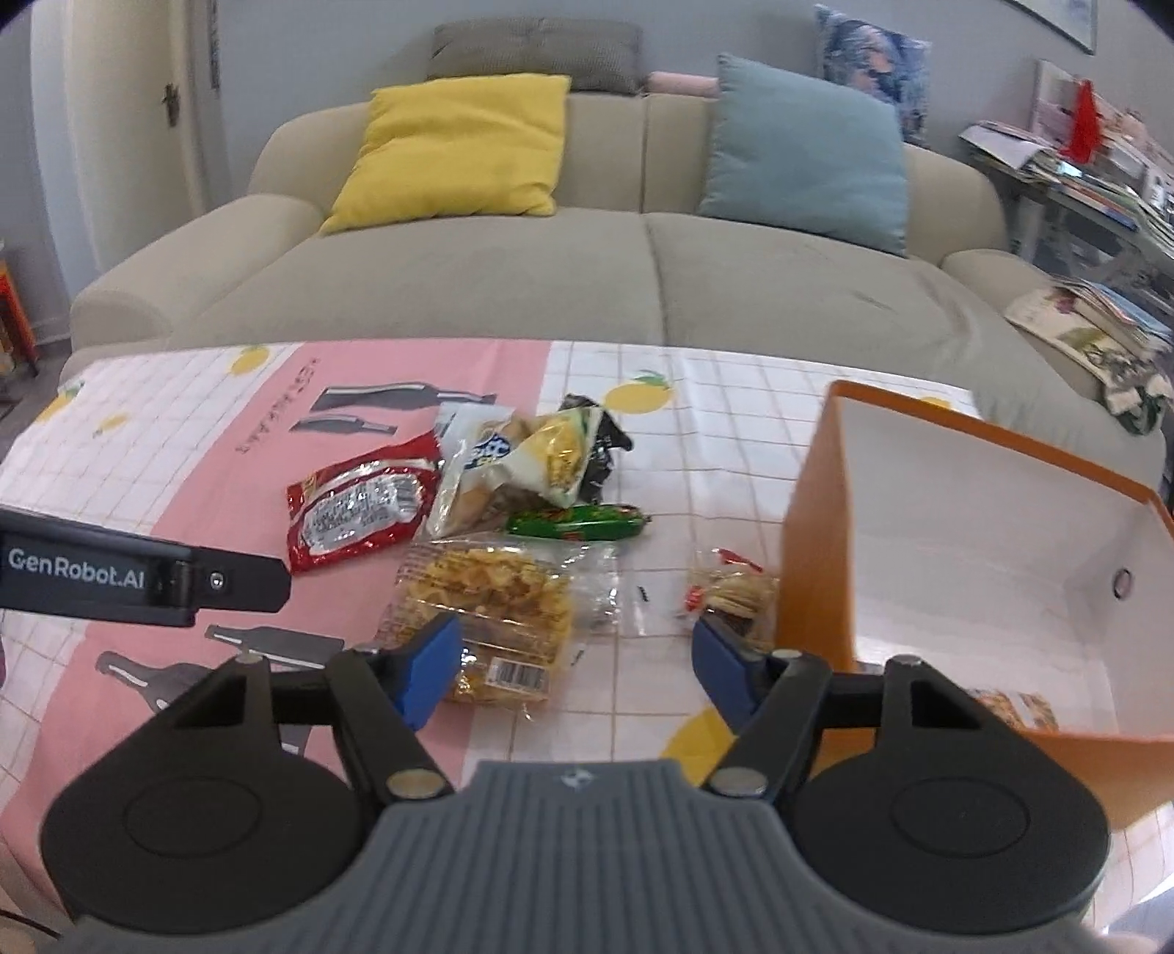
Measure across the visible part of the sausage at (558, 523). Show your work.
Real span ≈ 8.7 cm
Edges: (507, 523), (647, 523)
Span in the image = 647 − 507 = 140 px
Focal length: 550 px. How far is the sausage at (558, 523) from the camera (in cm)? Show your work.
Depth = focal length × real span / span in the image = 550 × 8.7 / 140 = 34.2 cm
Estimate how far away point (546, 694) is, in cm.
23.9
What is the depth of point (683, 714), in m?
0.261
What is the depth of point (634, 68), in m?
0.990
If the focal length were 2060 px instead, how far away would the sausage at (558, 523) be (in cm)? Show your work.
Depth = focal length × real span / span in the image = 2060 × 8.7 / 140 = 128.0 cm
